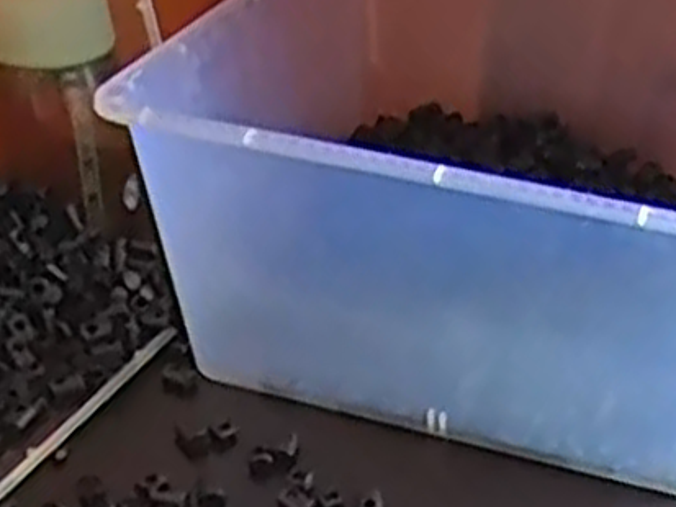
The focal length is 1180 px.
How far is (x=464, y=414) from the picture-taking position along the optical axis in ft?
1.716

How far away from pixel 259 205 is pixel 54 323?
0.137m

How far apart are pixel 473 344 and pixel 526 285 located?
1.84 inches

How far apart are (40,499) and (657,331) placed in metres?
0.256

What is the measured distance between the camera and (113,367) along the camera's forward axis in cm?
54.9

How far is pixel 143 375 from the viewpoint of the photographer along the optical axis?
0.562 meters

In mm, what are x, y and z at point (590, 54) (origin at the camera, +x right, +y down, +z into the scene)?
(147, -116, 690)

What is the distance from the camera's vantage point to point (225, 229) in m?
0.501

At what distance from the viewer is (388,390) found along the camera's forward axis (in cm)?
53.1

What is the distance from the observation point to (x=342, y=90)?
0.723 m

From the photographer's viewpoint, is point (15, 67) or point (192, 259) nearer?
point (192, 259)

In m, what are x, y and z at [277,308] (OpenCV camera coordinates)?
(-0.026, 0.024, 0.519)

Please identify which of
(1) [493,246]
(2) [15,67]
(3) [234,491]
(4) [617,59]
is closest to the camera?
(1) [493,246]

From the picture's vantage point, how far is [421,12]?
27.71 inches

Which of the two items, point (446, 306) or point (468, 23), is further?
point (468, 23)

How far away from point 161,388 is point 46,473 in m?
0.074

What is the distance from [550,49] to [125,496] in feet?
1.219

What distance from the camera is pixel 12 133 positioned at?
2.042 feet

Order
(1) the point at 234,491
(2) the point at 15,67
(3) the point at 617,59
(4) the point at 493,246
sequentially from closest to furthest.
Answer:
(4) the point at 493,246 → (1) the point at 234,491 → (2) the point at 15,67 → (3) the point at 617,59

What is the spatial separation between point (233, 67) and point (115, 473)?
0.642ft

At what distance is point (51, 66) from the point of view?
0.606 meters

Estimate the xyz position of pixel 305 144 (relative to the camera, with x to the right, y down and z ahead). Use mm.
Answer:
(-12, -41, 455)

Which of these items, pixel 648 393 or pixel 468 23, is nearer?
pixel 648 393
